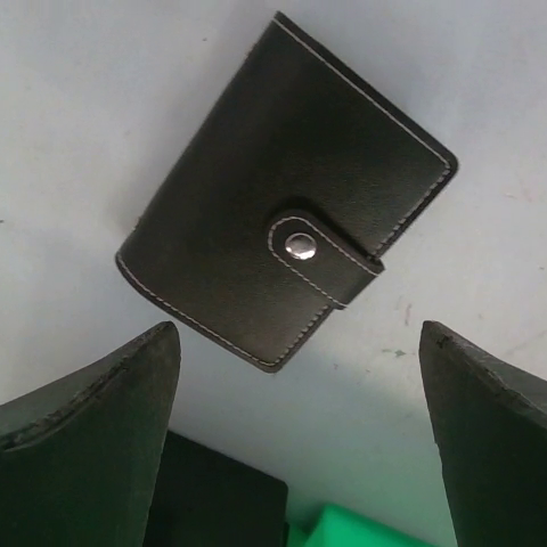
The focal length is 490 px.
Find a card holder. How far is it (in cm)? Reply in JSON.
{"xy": [285, 194], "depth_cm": 15.8}
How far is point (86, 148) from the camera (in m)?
0.181
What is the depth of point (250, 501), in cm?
21.4
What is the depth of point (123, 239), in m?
0.194
